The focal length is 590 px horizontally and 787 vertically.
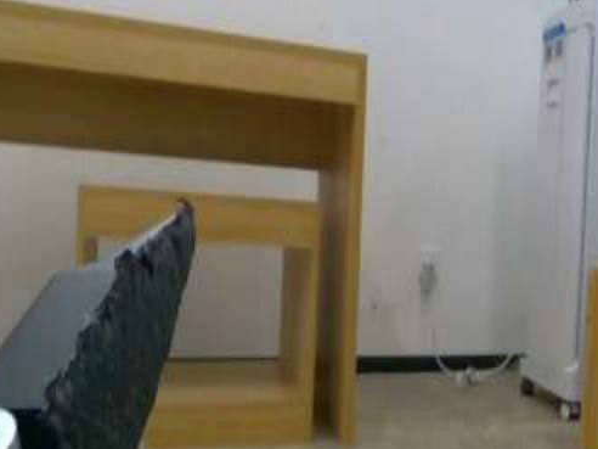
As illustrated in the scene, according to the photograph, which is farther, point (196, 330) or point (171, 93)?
point (196, 330)

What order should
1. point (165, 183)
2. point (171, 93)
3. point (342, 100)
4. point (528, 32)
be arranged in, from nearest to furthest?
1. point (342, 100)
2. point (171, 93)
3. point (165, 183)
4. point (528, 32)

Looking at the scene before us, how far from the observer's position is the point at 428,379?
7.162 ft

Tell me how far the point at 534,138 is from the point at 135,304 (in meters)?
2.513

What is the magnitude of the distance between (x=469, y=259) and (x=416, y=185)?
0.325m

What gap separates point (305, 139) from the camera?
6.062 ft

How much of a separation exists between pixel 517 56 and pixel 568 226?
763 millimetres

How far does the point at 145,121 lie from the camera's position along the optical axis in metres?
1.743

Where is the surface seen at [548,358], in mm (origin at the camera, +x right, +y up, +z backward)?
(850, -341, -1885)

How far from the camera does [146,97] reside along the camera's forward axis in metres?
1.730

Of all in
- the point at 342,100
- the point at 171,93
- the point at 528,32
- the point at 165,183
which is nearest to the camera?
the point at 342,100

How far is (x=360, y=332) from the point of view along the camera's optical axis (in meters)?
2.222

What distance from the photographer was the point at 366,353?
7.299 feet

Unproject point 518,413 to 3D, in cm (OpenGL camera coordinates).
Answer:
(72.2, -46.5, -182.9)

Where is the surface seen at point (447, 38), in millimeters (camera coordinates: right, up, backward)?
(603, 559, -2296)

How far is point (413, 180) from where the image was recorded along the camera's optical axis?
7.434 feet

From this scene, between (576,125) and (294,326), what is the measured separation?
3.350ft

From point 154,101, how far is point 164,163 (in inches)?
14.13

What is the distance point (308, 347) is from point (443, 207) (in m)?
0.965

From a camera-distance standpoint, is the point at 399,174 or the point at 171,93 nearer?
the point at 171,93

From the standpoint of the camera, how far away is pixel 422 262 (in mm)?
2271

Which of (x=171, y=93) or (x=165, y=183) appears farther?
(x=165, y=183)

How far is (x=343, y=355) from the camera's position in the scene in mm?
1536
